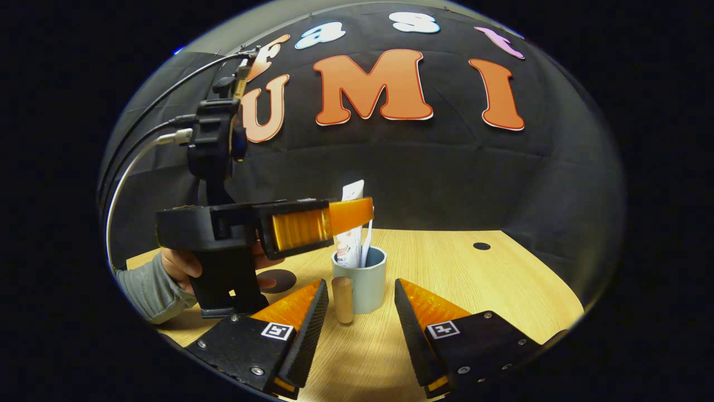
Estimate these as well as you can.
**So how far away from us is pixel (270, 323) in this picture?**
70 millimetres

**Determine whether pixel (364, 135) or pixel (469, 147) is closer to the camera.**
pixel (469, 147)

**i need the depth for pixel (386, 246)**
512 millimetres

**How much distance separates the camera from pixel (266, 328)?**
65 millimetres

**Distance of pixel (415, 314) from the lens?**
91 millimetres

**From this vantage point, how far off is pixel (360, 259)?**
231 millimetres

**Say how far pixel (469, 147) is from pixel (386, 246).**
434 millimetres

